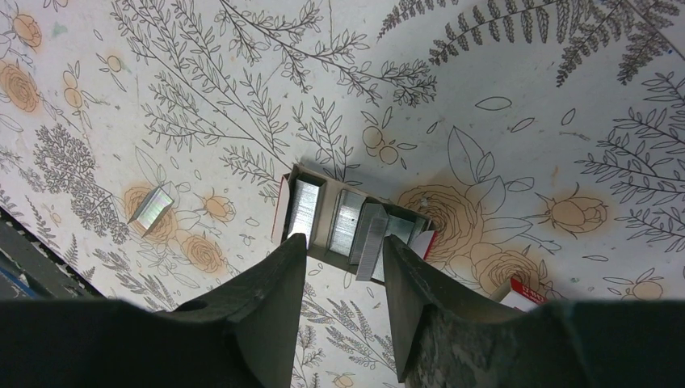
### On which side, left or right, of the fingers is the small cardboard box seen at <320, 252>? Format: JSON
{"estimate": "left"}

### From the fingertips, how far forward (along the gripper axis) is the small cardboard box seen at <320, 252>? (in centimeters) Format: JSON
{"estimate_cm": 0.9}

